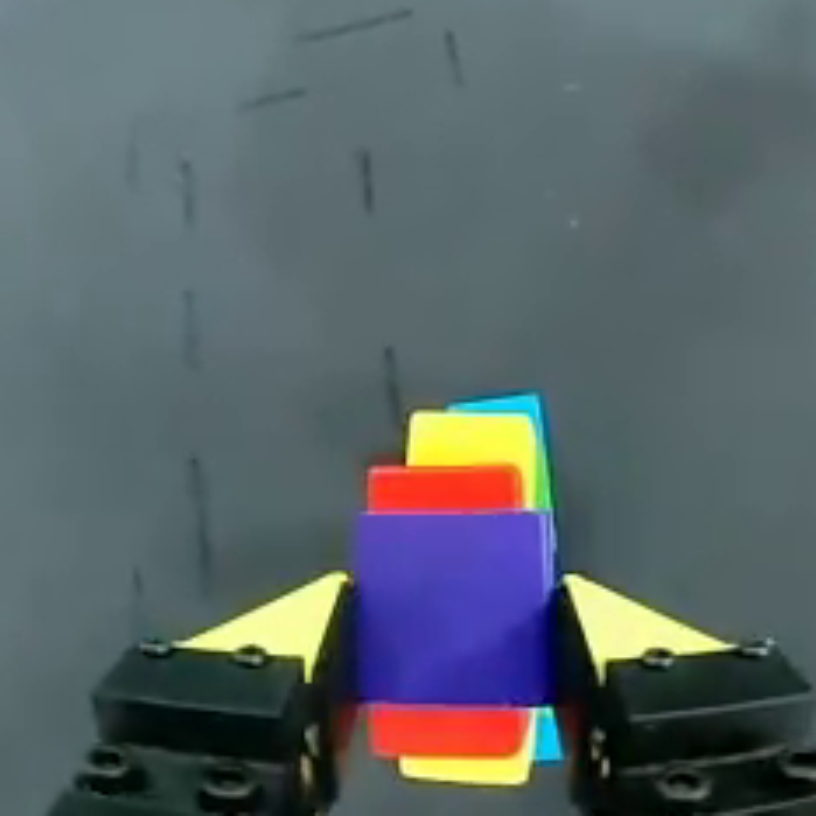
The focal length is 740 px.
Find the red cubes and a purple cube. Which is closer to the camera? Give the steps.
Red cubes: pixel (443, 488), depth ≈ 14.9 cm
Purple cube: pixel (453, 611), depth ≈ 10.9 cm
Depths: 10.9 < 14.9
Closer: purple cube
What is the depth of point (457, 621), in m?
0.108
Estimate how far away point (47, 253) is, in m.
0.324
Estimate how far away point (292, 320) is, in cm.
29.3
